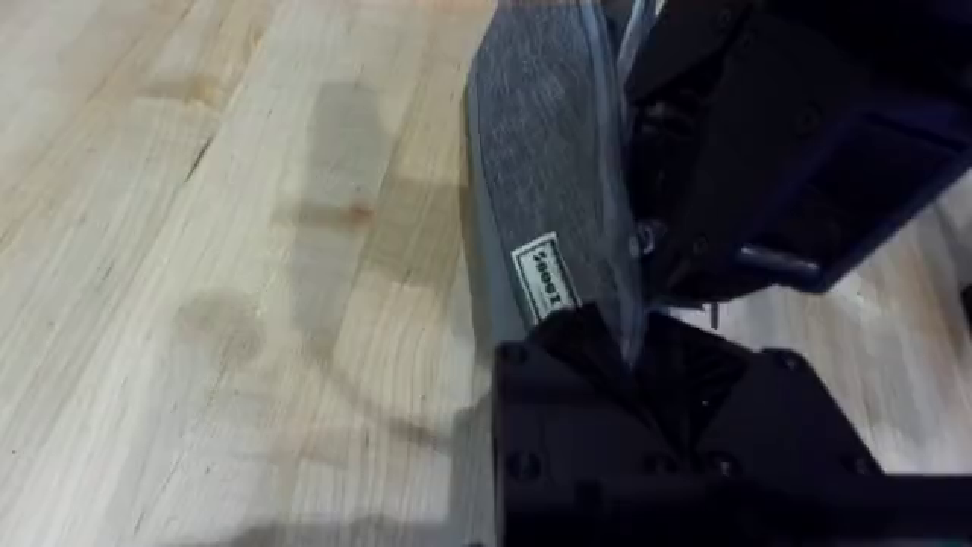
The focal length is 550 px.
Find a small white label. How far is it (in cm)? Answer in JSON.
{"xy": [541, 268], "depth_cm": 21.9}
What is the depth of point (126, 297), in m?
0.237
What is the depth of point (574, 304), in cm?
21.8
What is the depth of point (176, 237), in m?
0.253
